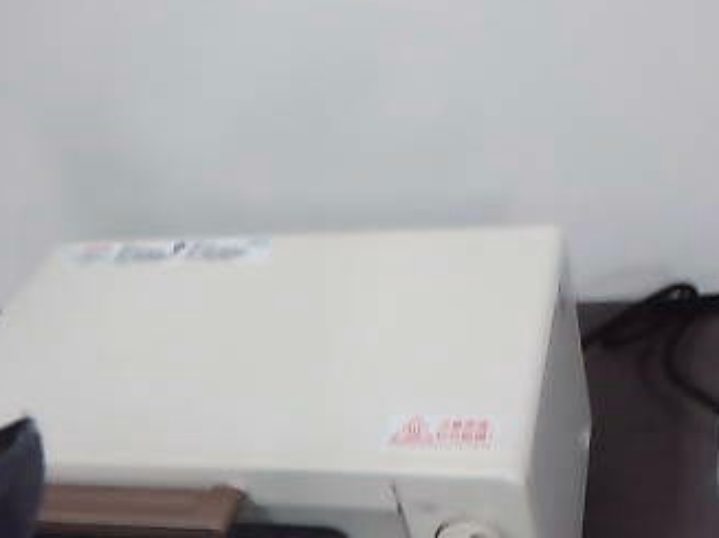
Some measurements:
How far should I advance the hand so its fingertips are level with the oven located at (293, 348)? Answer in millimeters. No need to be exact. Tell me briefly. About 386 mm, forward only.
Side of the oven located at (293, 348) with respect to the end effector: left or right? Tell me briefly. Left!
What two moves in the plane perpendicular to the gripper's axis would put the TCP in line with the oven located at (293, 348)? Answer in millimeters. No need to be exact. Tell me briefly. You'd move 57 mm left and 179 mm down.
